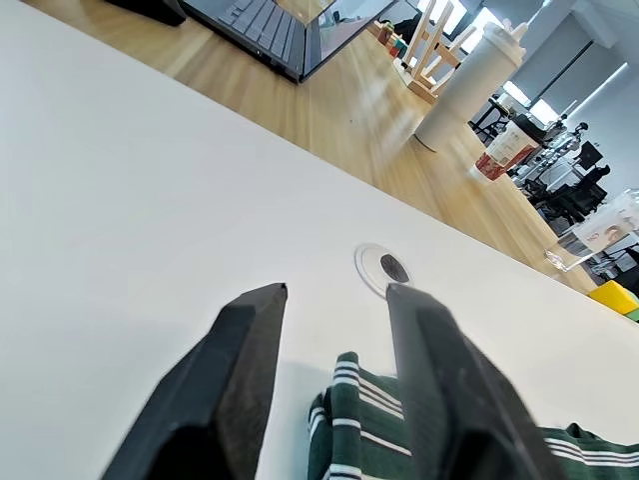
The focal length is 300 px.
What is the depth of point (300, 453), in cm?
13.3
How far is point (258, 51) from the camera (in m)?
0.395
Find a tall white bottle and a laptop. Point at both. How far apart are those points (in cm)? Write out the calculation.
Tall white bottle: pixel (464, 75), depth ≈ 51.1 cm
Laptop: pixel (271, 24), depth ≈ 48.4 cm
Gap in the image plane ≈ 32.8 cm
Depth gap = 51.1 - 48.4 = 2.7 cm
Distance = √(gap in the image plane² + depth gap²) = √(32.8² + 2.7²) = 32.9 cm
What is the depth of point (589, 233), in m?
0.532
